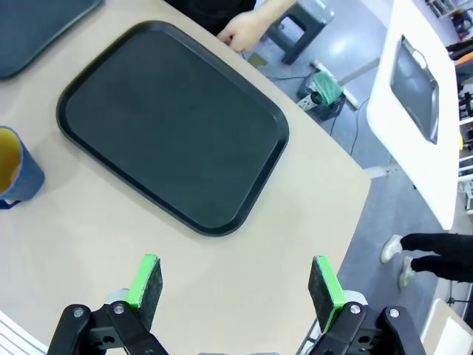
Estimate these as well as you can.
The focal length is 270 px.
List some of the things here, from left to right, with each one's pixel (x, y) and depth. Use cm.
blue mug: [21, 177], 21.2 cm
white table: [85, 237], 32.8 cm
black tray: [158, 109], 39.4 cm
gray plastic stool: [312, 16], 131.5 cm
white shoe: [393, 247], 188.0 cm
white shoe: [407, 273], 192.2 cm
black tray: [414, 86], 77.3 cm
white table: [432, 168], 77.6 cm

